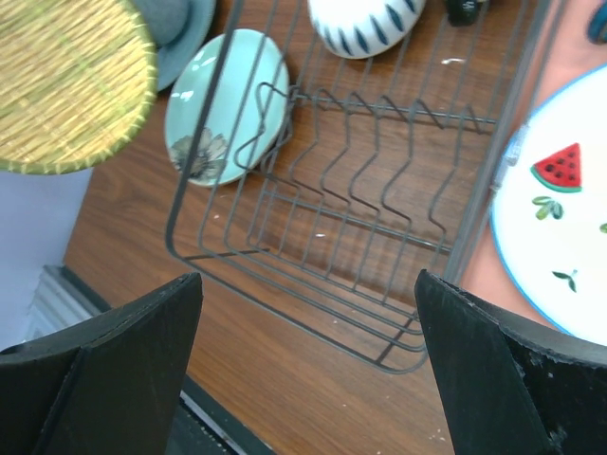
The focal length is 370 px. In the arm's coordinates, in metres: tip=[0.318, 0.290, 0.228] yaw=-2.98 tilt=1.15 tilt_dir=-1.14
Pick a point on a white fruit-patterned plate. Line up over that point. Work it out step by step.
White fruit-patterned plate: pixel (548, 210)
Spot straight below the gripper: (432, 294)
Error right in the image ≈ 0.093 m
Error up in the image ≈ 0.056 m
Image right, in the arm's axes = (cos(yaw), sin(yaw)) = (cos(-2.98), sin(-2.98)) = (-0.987, -0.161)
Image up, in the arm's axes = (-sin(yaw), cos(yaw)) = (0.161, -0.987)
Move = error right × image right + error up × image up = 0.093 × (-0.987, -0.161) + 0.056 × (0.161, -0.987) = (-0.083, -0.070) m
Target = tip + move = (0.318, 0.290) + (-0.083, -0.070) = (0.235, 0.220) m
Length of the move = √((-0.083)² + (-0.070)²) = 0.109 m
Lined up before moving (within 0.02 m)? 0.109 ≥ 0.02, so no
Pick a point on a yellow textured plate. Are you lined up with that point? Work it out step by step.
Yellow textured plate: pixel (79, 57)
Spot straight below the gripper: (432, 294)
Error right in the image ≈ -0.206 m
Error up in the image ≈ 0.177 m
Image right, in the arm's axes = (cos(yaw), sin(yaw)) = (cos(-2.98), sin(-2.98)) = (-0.987, -0.161)
Image up, in the arm's axes = (-sin(yaw), cos(yaw)) = (0.161, -0.987)
Move = error right × image right + error up × image up = -0.206 × (-0.987, -0.161) + 0.177 × (0.161, -0.987) = (0.232, -0.142) m
Target = tip + move = (0.318, 0.290) + (0.232, -0.142) = (0.550, 0.148) m
Length of the move = √(0.232² + (-0.142)²) = 0.272 m
Lined up (within 0.02 m)? 0.272 ≥ 0.02, so no
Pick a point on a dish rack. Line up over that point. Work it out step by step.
Dish rack: pixel (370, 191)
Spot straight below the gripper: (432, 294)
Error right in the image ≈ -0.053 m
Error up in the image ≈ 0.100 m
Image right, in the arm's axes = (cos(yaw), sin(yaw)) = (cos(-2.98), sin(-2.98)) = (-0.987, -0.161)
Image up, in the arm's axes = (-sin(yaw), cos(yaw)) = (0.161, -0.987)
Move = error right × image right + error up × image up = -0.053 × (-0.987, -0.161) + 0.100 × (0.161, -0.987) = (0.068, -0.090) m
Target = tip + move = (0.318, 0.290) + (0.068, -0.090) = (0.386, 0.200) m
Length of the move = √(0.068² + (-0.090)²) = 0.113 m
Lined up before moving (within 0.02 m)? 0.113 ≥ 0.02, so no
